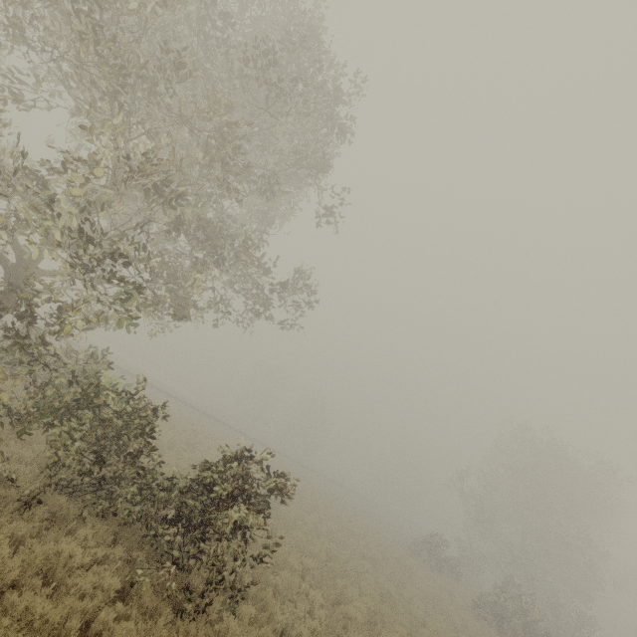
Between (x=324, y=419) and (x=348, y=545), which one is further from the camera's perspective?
(x=324, y=419)

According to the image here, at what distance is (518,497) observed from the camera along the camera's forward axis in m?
31.9

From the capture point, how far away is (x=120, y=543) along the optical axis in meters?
8.07

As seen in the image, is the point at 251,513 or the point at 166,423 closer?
the point at 251,513

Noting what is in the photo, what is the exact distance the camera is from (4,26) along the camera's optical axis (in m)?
6.50

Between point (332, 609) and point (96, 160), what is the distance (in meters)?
13.9

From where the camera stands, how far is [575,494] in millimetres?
31734

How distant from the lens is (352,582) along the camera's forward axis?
1472 cm

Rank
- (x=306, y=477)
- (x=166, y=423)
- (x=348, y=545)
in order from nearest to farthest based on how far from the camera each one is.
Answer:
(x=348, y=545)
(x=166, y=423)
(x=306, y=477)

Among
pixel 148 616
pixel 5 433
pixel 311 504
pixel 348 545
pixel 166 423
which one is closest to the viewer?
pixel 148 616

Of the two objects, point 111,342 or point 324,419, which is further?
point 111,342

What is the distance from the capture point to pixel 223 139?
8266mm

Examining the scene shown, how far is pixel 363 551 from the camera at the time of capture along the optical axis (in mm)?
20625

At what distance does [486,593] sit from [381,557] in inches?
322

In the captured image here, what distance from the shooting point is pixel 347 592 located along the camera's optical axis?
13000 mm

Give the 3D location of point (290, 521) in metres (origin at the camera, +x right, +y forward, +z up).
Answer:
(-1.64, 18.42, -11.72)

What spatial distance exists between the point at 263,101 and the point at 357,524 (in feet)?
109

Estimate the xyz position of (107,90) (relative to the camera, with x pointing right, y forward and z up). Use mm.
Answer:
(-5071, 7672, 5502)

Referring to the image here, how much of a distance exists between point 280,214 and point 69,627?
677 inches

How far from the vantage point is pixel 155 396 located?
3300 centimetres

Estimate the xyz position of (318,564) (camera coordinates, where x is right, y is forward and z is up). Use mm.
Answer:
(22, 13930, -10774)

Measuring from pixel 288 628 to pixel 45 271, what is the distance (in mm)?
13639
